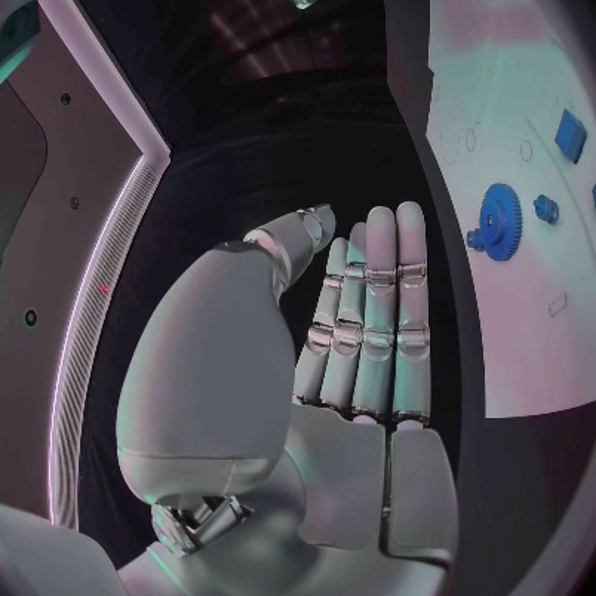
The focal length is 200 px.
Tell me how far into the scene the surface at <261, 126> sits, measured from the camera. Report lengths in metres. 1.09
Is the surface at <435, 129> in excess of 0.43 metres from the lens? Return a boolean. False
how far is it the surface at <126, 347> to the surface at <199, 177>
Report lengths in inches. 37
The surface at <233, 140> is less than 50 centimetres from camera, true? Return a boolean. False
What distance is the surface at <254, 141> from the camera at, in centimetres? 107
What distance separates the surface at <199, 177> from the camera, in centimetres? 111
